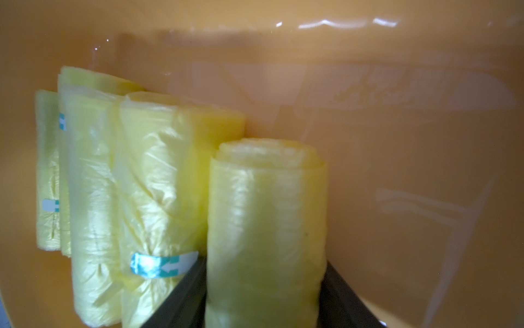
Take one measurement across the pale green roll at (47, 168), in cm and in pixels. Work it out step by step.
Real size: about 12.9 cm
Edge pixels: (47, 91), (48, 250)
Size in the image = sqrt((48 - 47)^2 + (250 - 91)^2) = 159 px
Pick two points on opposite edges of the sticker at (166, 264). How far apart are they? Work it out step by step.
Real size: about 2.8 cm
Edge pixels: (130, 266), (193, 264)
Size in the image = sqrt((193 - 130)^2 + (266 - 264)^2) = 63 px
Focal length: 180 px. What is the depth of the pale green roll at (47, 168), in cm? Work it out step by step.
Depth = focal length * real size / size in the image = 180 * 12.9 / 159 = 14.6 cm
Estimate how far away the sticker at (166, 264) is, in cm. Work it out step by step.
Depth = focal length * real size / size in the image = 180 * 2.8 / 63 = 8.0 cm
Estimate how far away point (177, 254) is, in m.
0.078
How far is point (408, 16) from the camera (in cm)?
7.4
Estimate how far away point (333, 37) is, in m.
0.087
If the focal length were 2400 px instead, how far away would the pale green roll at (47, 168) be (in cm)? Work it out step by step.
Depth = focal length * real size / size in the image = 2400 * 12.9 / 159 = 194.7 cm
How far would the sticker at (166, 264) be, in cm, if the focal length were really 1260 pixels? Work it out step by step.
Depth = focal length * real size / size in the image = 1260 * 2.8 / 63 = 56.0 cm
